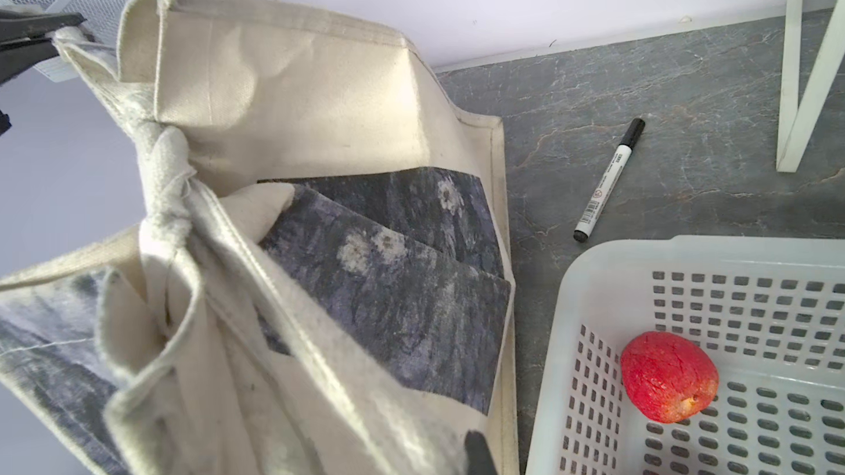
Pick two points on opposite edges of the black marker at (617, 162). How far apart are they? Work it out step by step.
Actual size ≈ 13.8 cm
Endpoints: (577, 241), (640, 119)
Size in pixels = √((640 − 577)² + (241 − 119)²) = 137 px
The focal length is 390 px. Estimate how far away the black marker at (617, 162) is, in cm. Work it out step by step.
Distance from the camera = focal length × actual size ÷ size in pixels = 390 × 13.8 ÷ 137 = 39.3 cm
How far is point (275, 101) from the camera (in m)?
0.213
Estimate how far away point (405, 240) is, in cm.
25.0
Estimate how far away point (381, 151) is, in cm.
26.5
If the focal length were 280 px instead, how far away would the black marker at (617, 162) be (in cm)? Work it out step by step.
Distance from the camera = focal length × actual size ÷ size in pixels = 280 × 13.8 ÷ 137 = 28.2 cm
